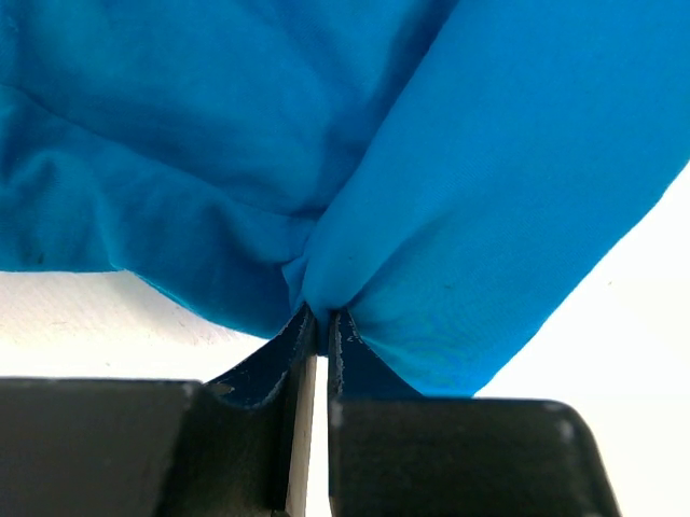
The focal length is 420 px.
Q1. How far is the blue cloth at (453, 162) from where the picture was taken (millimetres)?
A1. 115

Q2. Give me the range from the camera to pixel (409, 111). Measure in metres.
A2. 0.113

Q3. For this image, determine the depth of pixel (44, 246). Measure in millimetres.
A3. 120

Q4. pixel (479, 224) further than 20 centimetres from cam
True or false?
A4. false

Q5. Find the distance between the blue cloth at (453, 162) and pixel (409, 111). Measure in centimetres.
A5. 1.8

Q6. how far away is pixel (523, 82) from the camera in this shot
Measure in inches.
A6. 4.2

